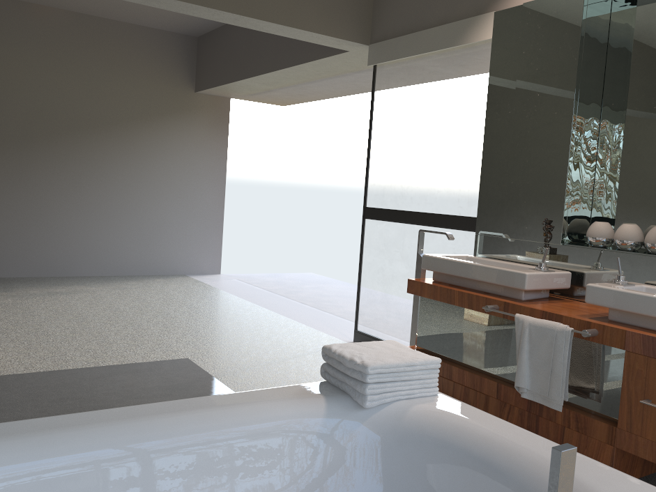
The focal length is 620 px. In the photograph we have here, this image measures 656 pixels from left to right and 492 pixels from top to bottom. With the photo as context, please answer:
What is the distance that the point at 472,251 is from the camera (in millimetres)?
6132

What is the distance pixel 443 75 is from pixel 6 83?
261 inches

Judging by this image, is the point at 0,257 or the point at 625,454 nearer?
the point at 625,454

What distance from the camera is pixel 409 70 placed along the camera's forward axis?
10546 mm

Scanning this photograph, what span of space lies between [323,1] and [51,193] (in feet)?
13.7

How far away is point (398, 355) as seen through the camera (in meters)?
2.14

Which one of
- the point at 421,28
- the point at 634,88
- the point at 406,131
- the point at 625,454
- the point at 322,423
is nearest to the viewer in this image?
the point at 322,423

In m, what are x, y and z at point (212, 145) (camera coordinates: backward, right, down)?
(-7.96, -1.48, -1.29)

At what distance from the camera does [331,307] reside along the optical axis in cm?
636

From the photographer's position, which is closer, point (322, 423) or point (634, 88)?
point (322, 423)

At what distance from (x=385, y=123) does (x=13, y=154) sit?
4.21 metres

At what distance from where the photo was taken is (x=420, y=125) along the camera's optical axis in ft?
22.7

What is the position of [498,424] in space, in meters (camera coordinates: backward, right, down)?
(-1.89, 0.52, 0.54)

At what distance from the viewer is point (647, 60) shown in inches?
122

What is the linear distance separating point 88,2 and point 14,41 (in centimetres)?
93

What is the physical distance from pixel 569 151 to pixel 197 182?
5.53 meters

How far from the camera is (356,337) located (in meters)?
4.92

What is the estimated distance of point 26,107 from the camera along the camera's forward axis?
6736 mm

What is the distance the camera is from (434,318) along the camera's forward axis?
347 centimetres

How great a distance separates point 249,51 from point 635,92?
4.27m

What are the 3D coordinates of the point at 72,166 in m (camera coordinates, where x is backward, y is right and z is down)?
(-7.06, -2.92, -0.91)

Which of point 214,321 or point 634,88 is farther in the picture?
point 214,321

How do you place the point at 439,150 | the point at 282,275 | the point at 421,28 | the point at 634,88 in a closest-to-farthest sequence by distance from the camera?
1. the point at 634,88
2. the point at 421,28
3. the point at 439,150
4. the point at 282,275
